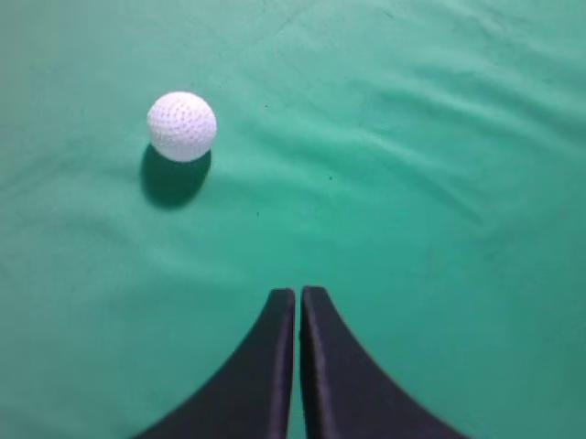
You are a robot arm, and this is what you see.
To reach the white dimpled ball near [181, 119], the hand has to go left.
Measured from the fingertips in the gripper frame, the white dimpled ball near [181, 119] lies 6.4 cm to the left, 2.7 cm up and 14.7 cm forward.
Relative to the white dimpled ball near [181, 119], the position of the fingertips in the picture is lower.
